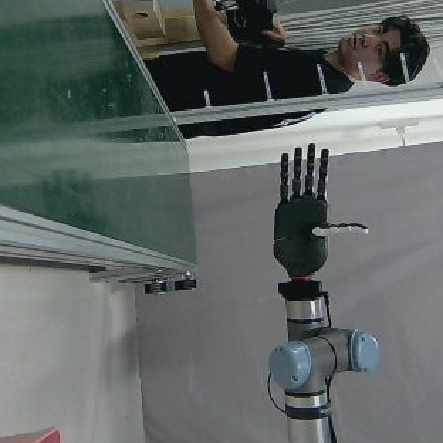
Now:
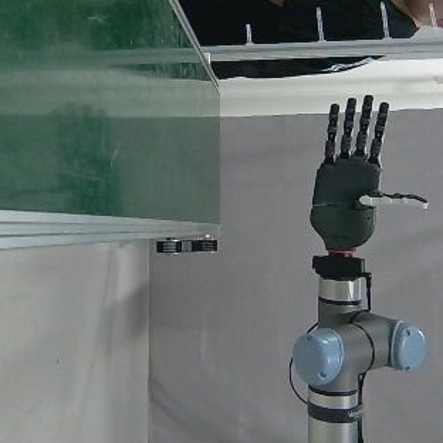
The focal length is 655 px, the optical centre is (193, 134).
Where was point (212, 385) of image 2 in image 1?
[201, 415]
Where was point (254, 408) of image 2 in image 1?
[241, 432]
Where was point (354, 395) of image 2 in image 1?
[323, 395]
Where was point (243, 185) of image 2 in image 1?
[214, 231]
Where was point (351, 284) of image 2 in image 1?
[313, 304]
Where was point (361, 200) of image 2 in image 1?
[313, 232]
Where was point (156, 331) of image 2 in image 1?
[147, 371]
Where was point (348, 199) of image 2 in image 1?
[303, 232]
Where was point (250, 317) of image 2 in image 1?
[230, 349]
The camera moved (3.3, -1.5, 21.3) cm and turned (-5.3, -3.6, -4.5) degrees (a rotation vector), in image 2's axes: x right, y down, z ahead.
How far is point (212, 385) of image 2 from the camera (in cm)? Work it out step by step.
Same point in image 1: (201, 415)
Lens distortion: small
Without the rotation = (201, 415) rotated by (5.3, 3.6, 4.5) degrees = (222, 348)
Shift in y = 348 − 385 = -37 px
Pixels from centre = 348 − 134 = 214 px
Depth = (focal length × move down − pixels from centre × move ahead) ÷ shift = (655 × (-1.5) − 214 × 21.3) ÷ (-37) = (-982.5 − 4558.2) ÷ (-37) = -5540.7 ÷ (-37) = 149.7 cm
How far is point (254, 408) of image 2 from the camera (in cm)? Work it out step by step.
Same point in image 1: (241, 432)
Lens distortion: small
Without the rotation = (241, 432) rotated by (5.3, 3.6, 4.5) degrees = (260, 367)
Shift in y = 367 − 408 = -41 px
Pixels from centre = 367 − 134 = 233 px
Depth = (focal length × move down − pixels from centre × move ahead) ÷ shift = (655 × (-1.5) − 233 × 21.3) ÷ (-41) = (-982.5 − 4962.9) ÷ (-41) = -5945.4 ÷ (-41) = 145.0 cm
